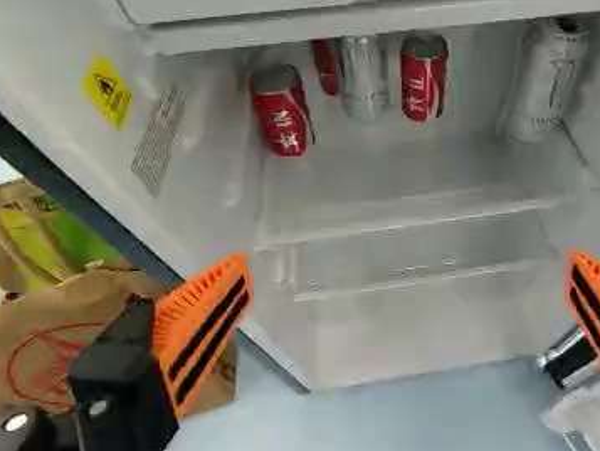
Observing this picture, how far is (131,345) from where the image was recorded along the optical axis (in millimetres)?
136

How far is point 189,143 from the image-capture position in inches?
13.01

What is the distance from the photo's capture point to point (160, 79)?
293 mm

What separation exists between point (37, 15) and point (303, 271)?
19.13 inches

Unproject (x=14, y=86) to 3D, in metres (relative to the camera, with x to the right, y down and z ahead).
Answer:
(-0.112, -0.057, 0.186)

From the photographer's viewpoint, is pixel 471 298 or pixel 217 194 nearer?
pixel 217 194

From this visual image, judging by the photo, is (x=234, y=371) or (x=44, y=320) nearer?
(x=44, y=320)

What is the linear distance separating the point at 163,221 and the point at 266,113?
0.212 m

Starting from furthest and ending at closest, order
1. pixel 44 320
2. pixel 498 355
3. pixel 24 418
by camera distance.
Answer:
pixel 498 355 → pixel 44 320 → pixel 24 418

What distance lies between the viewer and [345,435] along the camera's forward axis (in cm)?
68.8

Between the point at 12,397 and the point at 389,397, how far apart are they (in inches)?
20.63

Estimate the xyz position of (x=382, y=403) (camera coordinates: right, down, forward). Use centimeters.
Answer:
(14.1, 29.7, 69.8)

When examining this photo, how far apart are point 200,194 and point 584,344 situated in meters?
0.548

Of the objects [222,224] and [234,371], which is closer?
[222,224]

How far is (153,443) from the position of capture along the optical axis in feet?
0.454

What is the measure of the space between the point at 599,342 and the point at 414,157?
56.8cm

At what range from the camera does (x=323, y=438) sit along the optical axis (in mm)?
694

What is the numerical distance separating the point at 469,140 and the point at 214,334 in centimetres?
61.8

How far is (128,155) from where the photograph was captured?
25.7 cm

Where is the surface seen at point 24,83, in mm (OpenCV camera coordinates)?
(-110, -60, 190)

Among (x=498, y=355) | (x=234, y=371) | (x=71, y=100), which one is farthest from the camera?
(x=234, y=371)

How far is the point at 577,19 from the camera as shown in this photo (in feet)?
1.079

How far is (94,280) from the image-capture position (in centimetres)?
56.9
